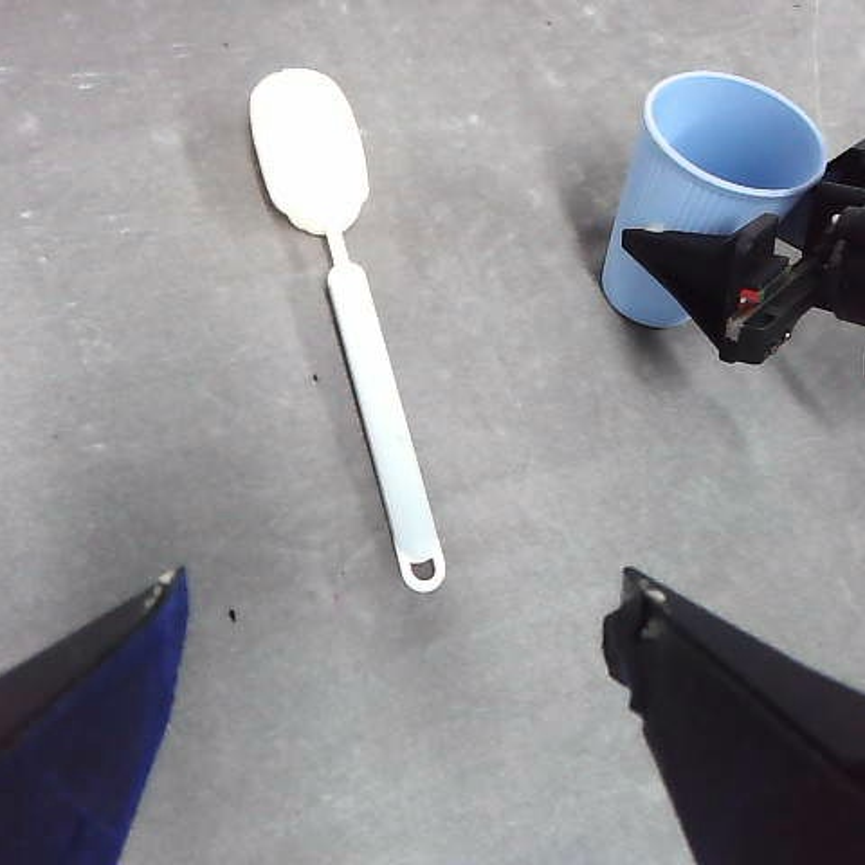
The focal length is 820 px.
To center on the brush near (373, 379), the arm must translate left.
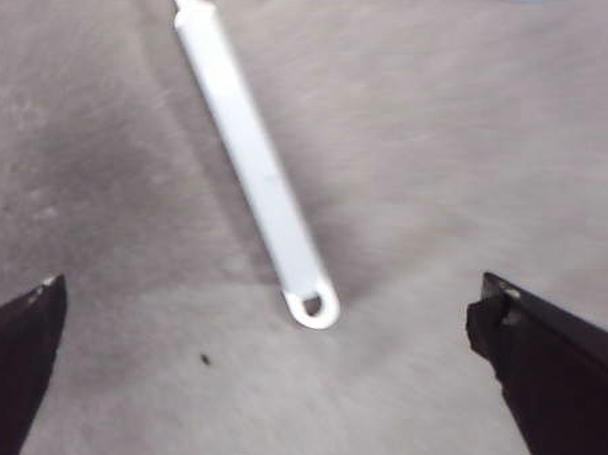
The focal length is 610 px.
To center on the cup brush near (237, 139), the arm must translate left.
